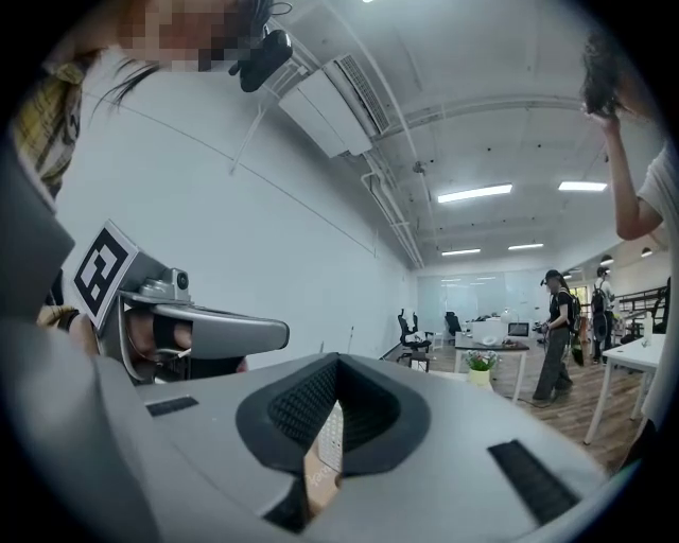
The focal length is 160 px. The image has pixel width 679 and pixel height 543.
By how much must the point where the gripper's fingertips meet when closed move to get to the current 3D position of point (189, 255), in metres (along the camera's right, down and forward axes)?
(-0.871, -0.145, 0.631)

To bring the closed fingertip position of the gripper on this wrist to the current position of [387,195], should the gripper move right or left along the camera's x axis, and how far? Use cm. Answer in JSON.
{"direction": "right", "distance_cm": 65.9}

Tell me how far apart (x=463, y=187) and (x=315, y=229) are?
2709 mm

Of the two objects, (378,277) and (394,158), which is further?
(378,277)

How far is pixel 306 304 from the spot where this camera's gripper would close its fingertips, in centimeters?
138.3

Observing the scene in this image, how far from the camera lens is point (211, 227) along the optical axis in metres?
0.85

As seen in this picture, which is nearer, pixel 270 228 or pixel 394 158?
pixel 270 228

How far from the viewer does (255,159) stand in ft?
3.54

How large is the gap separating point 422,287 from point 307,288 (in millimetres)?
4264

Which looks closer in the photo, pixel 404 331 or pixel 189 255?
pixel 189 255

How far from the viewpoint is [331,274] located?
1763 mm

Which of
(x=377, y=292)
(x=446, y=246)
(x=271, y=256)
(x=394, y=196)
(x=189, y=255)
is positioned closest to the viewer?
(x=189, y=255)

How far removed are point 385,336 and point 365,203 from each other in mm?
2488

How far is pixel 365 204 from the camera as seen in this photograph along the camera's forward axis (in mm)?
2576

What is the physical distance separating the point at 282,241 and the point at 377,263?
1.87 meters

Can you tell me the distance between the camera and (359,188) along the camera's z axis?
96.77 inches

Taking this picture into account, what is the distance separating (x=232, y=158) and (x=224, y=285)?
94.1 cm

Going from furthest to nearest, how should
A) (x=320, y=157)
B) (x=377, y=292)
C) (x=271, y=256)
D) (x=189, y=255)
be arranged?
1. (x=377, y=292)
2. (x=320, y=157)
3. (x=271, y=256)
4. (x=189, y=255)

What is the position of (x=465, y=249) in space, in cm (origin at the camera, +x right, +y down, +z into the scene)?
(321.7, -53.0, 339.6)

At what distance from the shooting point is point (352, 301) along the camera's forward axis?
205.0 cm

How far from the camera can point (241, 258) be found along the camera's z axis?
1.00 m

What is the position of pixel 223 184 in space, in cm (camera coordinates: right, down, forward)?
(-80.2, -60.7, 89.1)

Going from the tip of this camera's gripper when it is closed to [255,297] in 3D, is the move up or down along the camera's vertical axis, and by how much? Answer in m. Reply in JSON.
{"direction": "down", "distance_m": 0.140}

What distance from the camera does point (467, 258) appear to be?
3843 millimetres

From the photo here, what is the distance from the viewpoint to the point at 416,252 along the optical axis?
11.987ft

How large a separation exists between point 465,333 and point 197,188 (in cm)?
318.5

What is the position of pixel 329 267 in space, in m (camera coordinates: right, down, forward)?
(-0.096, -0.031, 1.744)
